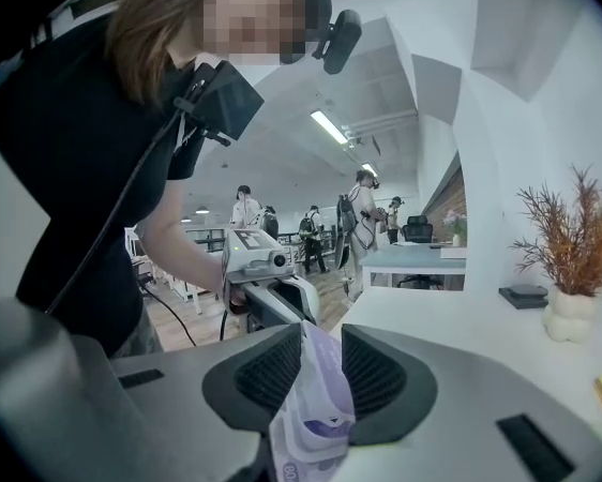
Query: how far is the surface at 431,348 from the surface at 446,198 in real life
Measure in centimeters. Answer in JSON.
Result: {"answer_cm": 230.8}
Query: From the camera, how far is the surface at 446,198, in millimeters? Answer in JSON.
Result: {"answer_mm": 1516}
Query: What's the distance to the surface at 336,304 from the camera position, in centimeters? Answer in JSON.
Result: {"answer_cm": 223.9}
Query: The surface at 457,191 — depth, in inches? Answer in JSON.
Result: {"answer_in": 42.5}
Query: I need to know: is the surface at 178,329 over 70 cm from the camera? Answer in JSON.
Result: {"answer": true}
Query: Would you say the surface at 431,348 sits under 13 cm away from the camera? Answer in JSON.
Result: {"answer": true}
